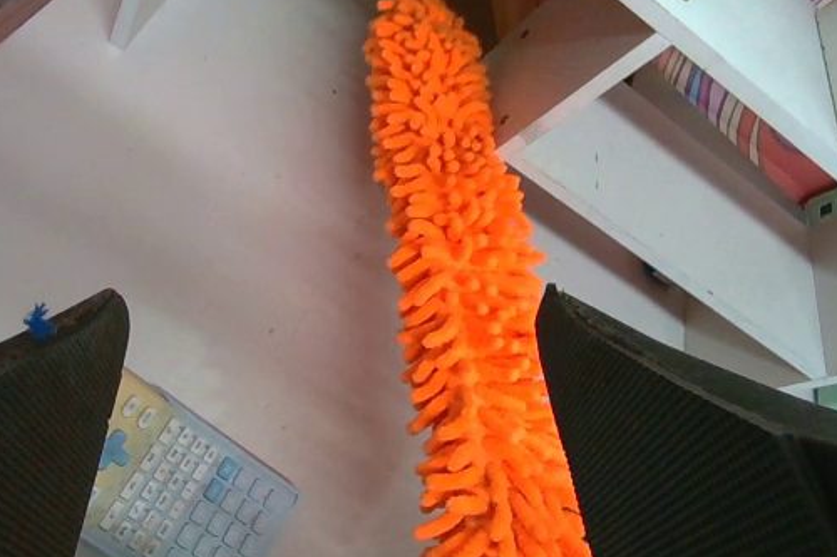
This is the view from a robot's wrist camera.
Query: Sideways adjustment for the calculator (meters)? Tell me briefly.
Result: Looks like 0.076 m left.
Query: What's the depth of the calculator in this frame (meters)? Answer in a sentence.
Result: It's roughly 0.339 m from the lens.
